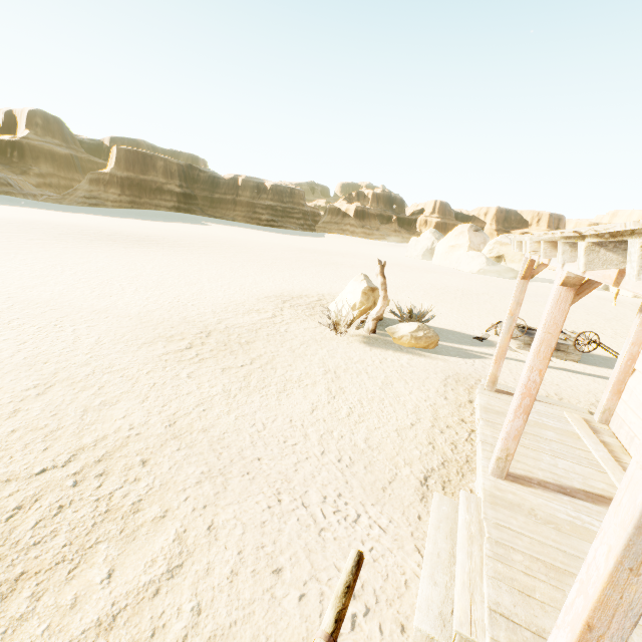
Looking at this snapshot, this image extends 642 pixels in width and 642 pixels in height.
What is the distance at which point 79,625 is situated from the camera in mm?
2465

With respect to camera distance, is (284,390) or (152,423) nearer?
(152,423)

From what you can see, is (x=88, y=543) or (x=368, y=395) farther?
(x=368, y=395)

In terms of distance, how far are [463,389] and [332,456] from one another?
13.3ft

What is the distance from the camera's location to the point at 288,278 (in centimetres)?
1839

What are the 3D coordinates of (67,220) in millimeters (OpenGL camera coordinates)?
(-29984, 11934, -38000)

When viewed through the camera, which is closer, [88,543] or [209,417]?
[88,543]

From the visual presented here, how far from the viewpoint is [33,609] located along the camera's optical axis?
2523mm

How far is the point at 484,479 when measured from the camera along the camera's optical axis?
154 inches

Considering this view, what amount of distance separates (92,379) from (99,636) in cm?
435

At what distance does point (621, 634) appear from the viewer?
1.49 m

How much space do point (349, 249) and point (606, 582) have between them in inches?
2010

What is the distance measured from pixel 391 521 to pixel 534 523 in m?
1.48

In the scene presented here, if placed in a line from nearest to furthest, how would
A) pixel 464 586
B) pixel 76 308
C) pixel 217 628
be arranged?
pixel 217 628 < pixel 464 586 < pixel 76 308

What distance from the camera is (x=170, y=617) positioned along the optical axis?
258 cm

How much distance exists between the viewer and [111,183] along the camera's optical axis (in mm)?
76312

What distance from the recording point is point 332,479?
13.8 feet

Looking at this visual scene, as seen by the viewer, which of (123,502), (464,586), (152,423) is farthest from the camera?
(152,423)

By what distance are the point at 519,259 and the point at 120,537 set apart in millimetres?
42300

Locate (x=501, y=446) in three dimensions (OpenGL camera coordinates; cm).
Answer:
(217, -152, -388)

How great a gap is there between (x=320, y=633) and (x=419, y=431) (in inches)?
161

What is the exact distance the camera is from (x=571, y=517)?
3.53 m

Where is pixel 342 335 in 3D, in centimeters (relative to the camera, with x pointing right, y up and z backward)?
(66, -45, -984)
